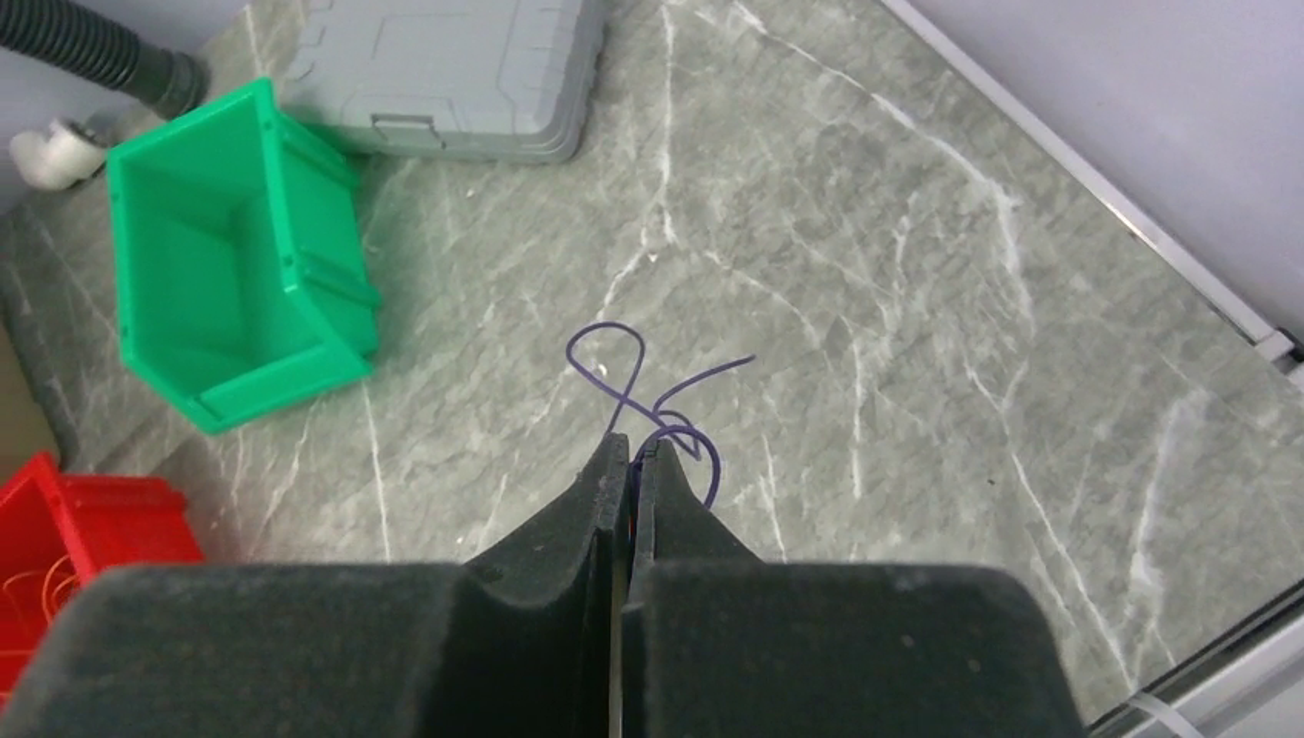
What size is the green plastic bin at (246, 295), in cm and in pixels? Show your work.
Real size ≈ 18.4 cm
Opposite edges: (182, 117), (291, 402)
Size in pixels = √((291 - 182)² + (402 - 117)²) = 305 px
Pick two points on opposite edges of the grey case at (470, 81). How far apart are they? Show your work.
Real size ≈ 19.9 cm
Opposite edges: (286, 81), (591, 81)
Size in pixels = 591 - 286 = 305 px
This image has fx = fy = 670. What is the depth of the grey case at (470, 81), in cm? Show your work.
Depth = focal length × real size / size in pixels = 670 × 19.9 / 305 = 43.7 cm
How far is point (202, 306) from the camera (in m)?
0.427
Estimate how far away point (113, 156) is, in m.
0.405
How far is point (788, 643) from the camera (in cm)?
3.1
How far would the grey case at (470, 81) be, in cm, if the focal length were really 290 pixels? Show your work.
Depth = focal length × real size / size in pixels = 290 × 19.9 / 305 = 18.9 cm
